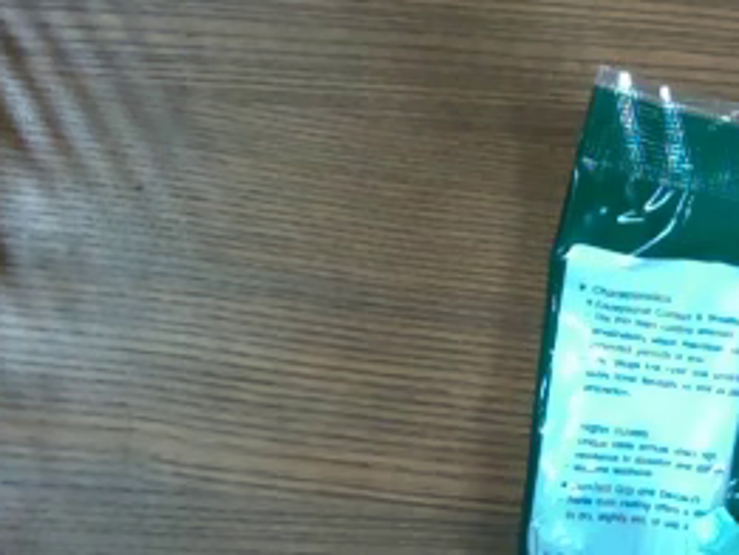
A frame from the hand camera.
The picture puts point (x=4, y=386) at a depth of twenty-five centimetres.
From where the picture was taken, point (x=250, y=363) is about twenty-five centimetres away.
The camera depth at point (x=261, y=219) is twenty-five centimetres.
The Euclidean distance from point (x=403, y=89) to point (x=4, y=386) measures thirteen centimetres.
